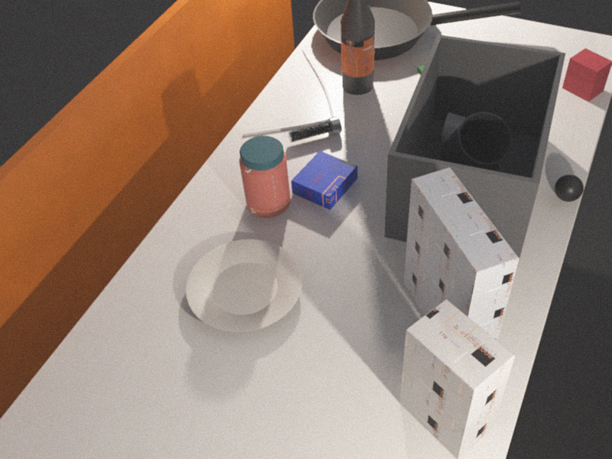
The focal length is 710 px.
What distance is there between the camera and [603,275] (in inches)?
69.58

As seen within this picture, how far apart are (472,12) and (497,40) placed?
0.080m

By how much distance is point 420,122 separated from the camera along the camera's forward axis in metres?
1.123

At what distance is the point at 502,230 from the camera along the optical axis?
988 mm

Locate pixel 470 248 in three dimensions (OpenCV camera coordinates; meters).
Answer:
(0.184, 0.021, 0.791)

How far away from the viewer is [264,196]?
1081 millimetres

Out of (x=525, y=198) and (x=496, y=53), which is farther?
(x=496, y=53)

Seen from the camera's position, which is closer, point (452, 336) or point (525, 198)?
point (452, 336)

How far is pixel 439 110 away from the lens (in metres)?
1.242

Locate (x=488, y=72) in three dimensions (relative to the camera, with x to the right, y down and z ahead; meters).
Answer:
(0.297, -0.256, 1.153)

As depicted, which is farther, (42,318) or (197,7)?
(197,7)

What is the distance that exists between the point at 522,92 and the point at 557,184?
17.1 cm

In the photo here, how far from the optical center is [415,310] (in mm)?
990

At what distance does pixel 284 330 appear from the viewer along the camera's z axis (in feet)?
3.219

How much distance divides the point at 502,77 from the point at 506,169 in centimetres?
14.9

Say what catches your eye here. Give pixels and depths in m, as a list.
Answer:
- ball (568, 187): 1.083 m
- block (587, 74): 1.243 m
- bolt (317, 130): 1.231 m

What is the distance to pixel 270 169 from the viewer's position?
1.050 m

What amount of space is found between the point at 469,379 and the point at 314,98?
2.408ft
